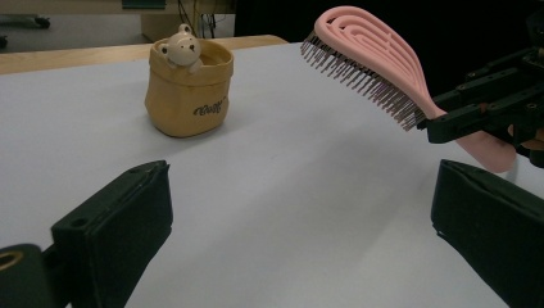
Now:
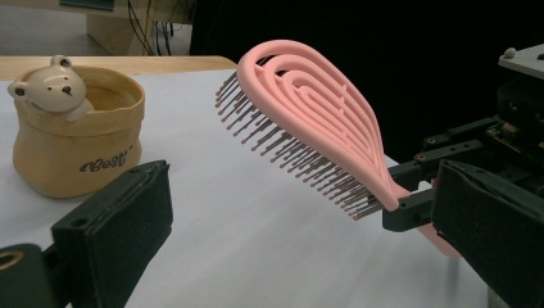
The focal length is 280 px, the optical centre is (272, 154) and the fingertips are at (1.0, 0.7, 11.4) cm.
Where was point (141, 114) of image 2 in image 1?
[231, 71]
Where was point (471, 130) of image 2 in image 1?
[508, 60]
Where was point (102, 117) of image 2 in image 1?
[209, 70]
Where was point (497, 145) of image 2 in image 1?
[531, 68]
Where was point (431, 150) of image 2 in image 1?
[471, 81]
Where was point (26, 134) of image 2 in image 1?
[158, 86]
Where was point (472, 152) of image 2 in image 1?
[508, 77]
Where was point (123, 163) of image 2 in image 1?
[219, 111]
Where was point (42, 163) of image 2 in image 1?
[169, 108]
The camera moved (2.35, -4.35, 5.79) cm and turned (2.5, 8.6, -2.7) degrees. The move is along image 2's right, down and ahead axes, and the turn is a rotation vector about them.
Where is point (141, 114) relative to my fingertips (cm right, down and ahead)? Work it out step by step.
Match in image 1: (231, 71)
Lens distortion: small
Without the rotation = (231, 71) rotated by (-2.5, -8.6, 2.7) degrees = (191, 79)
Disparity in x = 191 - 141 = 50 px
Pixels from centre = 191 - 272 = -81 px
Depth = (focal length · move right - pixels from centre · move ahead) / disparity = (280 · 2.35 - (-81) · 5.79) / 50 = (658 - (-468.99)) / 50 = 1126.99 / 50 = 22.5 cm
Right of the camera = (x - centre x) · depth / focal length = (141 - 272) · 22.5 / 280 = -10.5 cm
Down from the camera = (y - centre y) · depth / focal length = (114 - 154) · 22.5 / 280 = -3.2 cm
From the fingertips = (right, down, depth) - fingertips = (-10.5, -3.2, 22.5) - (1.0, 0.7, 11.4) = (-11.5, -3.9, 11.1) cm
Between the fingers? no
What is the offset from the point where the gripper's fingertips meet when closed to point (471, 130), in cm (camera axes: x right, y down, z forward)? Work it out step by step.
Match in image 1: (508, 60)
Lens distortion: small
Without the rotation = (508, 60) rotated by (-2.5, -8.6, 2.7) degrees = (445, 91)
Disparity in y = 91 - 130 = -39 px
Pixels from centre = 91 - 154 = -63 px
Depth = (focal length · move down - pixels from centre · move ahead) / disparity = (280 · (-4.35) - (-63) · 5.79) / (-39) = (-1218 - (-364.77)) / (-39) = -853.23 / (-39) = 21.9 cm
Right of the camera ≈ 15.8 cm
Down from the camera ≈ -1.9 cm
From the fingertips = (right, down, depth) - fingertips = (15.8, -1.9, 21.9) - (1.0, 0.7, 11.4) = (14.8, -2.6, 10.5) cm
Between the fingers? no
